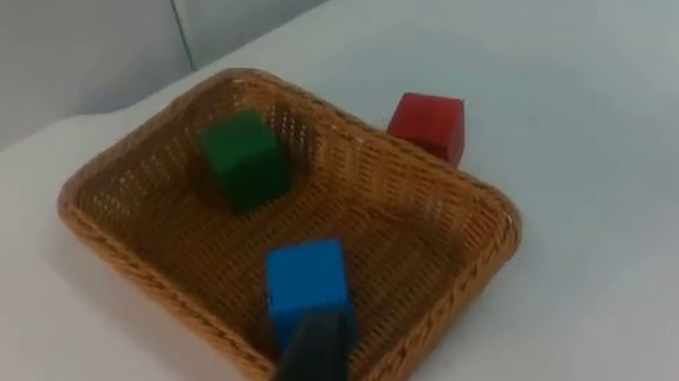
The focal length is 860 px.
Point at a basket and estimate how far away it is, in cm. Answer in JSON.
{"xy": [425, 232], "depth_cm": 60.9}
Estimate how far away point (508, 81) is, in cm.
74.3
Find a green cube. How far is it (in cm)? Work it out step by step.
Location: (239, 147)
Edge pixels: (227, 121), (267, 200)
Size in the image = √((267 − 227)² + (200 − 121)²) = 89 px
Actual size ≈ 6.7 cm
Depth = focal length × actual size / size in the image = 860 × 6.7 / 89 = 64.7 cm
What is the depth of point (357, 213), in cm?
64.0
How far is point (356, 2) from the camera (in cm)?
85.9
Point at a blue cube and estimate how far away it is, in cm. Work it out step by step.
Location: (305, 274)
Edge pixels: (268, 303), (347, 289)
Size in the image = √((347 − 268)² + (303 − 289)²) = 80 px
Actual size ≈ 4.9 cm
Depth = focal length × actual size / size in the image = 860 × 4.9 / 80 = 52.7 cm
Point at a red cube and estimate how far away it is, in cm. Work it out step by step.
Location: (428, 120)
Edge pixels: (400, 104), (463, 135)
Size in the image = √((463 − 400)² + (135 − 104)²) = 70 px
Actual size ≈ 5.4 cm
Depth = focal length × actual size / size in the image = 860 × 5.4 / 70 = 66.3 cm
